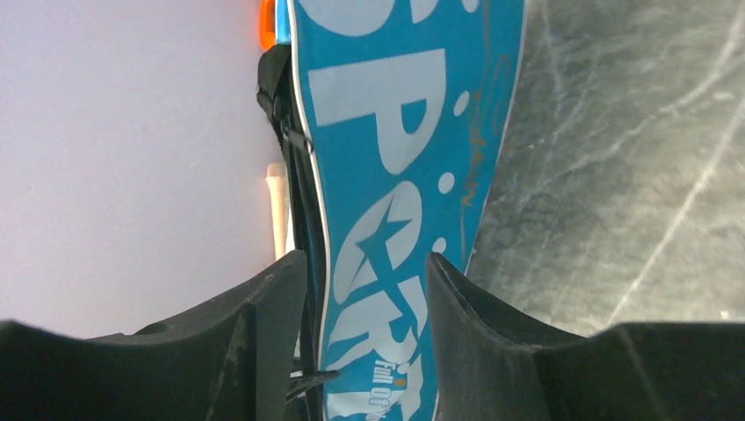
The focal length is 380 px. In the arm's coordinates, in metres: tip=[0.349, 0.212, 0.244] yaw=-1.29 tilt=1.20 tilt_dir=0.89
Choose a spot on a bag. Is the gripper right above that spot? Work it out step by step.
Bag: pixel (395, 175)
Going straight down, the gripper lands at: (629, 234)
Error right in the picture ≈ -0.080 m
Error up in the picture ≈ 0.041 m
Picture right, in the arm's axes = (cos(yaw), sin(yaw)) = (cos(-1.29), sin(-1.29)) = (0.277, -0.961)
Picture up, in the arm's axes = (-sin(yaw), cos(yaw)) = (0.961, 0.277)
Move = error right × picture right + error up × picture up = -0.080 × (0.277, -0.961) + 0.041 × (0.961, 0.277) = (0.017, 0.088) m
Goal = tip + move = (0.349, 0.212) + (0.017, 0.088) = (0.366, 0.300) m
Distance to move = √(0.017² + 0.088²) = 0.090 m
Lined up (within 0.02 m)? 0.090 ≥ 0.02, so no
